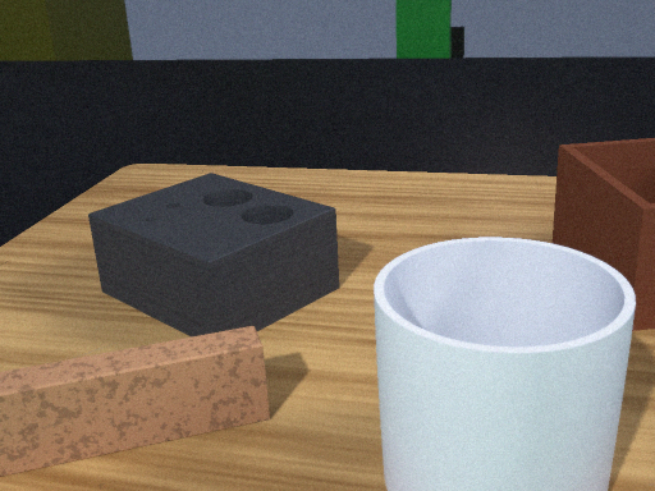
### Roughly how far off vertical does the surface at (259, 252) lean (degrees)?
0°

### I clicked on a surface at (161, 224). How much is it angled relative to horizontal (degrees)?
1°

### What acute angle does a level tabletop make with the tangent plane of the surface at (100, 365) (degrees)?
0°

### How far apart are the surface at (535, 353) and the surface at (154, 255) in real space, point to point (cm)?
22.7 cm

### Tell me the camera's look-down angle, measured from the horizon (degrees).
23°

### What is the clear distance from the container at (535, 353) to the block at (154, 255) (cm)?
10.7 cm

